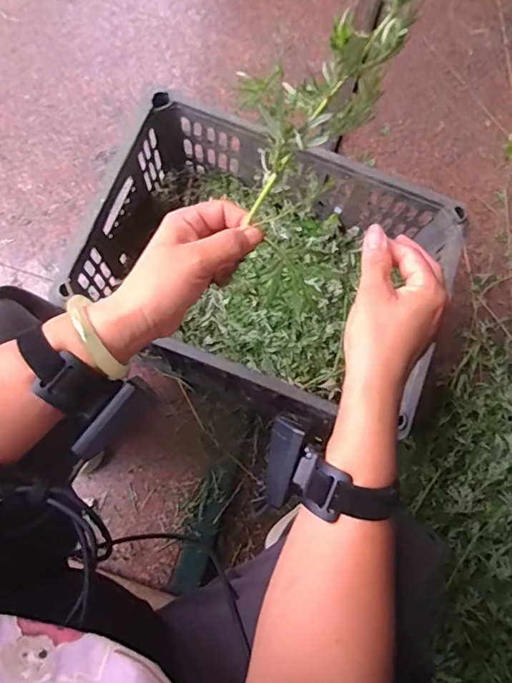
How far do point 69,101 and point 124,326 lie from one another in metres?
0.741

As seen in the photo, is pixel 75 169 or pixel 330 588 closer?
pixel 330 588

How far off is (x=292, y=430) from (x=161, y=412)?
466mm

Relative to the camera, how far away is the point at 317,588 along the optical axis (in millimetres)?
312

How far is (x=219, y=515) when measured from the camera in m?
0.764

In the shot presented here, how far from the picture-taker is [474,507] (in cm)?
72.5

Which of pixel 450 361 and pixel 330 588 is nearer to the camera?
pixel 330 588

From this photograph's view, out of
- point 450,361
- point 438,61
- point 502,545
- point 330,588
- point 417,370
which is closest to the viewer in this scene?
point 330,588

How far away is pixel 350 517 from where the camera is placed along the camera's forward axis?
319 mm

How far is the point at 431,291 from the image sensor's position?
32.7cm

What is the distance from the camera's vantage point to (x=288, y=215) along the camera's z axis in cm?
72.1

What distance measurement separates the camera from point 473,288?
0.863m

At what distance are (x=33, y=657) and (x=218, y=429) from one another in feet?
1.689

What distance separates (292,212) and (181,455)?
1.357 feet

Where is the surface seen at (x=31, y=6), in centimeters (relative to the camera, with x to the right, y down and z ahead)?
(-42.2, -62.7, 91.5)

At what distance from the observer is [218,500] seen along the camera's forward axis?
2.514ft

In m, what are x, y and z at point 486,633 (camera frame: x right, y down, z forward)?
(0.317, 0.401, 0.670)

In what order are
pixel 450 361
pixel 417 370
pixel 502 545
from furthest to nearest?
pixel 450 361
pixel 502 545
pixel 417 370

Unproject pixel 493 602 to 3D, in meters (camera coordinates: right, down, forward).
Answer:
(0.341, 0.373, 0.699)

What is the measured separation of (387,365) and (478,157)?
2.506ft

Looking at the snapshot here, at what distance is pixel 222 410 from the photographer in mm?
787

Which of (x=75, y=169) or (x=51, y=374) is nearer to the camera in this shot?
(x=51, y=374)

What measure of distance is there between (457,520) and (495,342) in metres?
0.309
